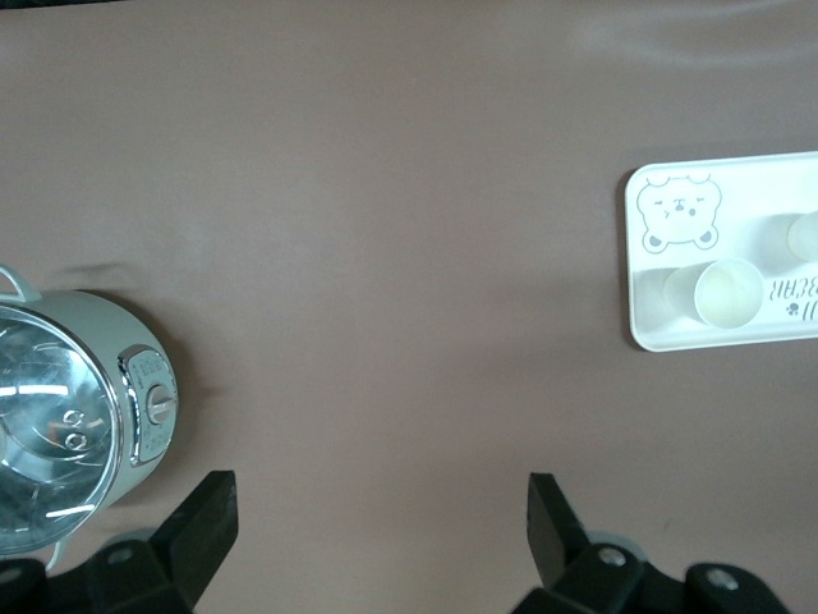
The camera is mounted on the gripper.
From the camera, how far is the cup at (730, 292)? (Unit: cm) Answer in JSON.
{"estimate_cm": 52.4}

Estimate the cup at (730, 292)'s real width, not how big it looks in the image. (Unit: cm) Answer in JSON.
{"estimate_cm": 6.8}

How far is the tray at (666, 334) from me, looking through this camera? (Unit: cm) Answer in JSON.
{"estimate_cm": 59.7}

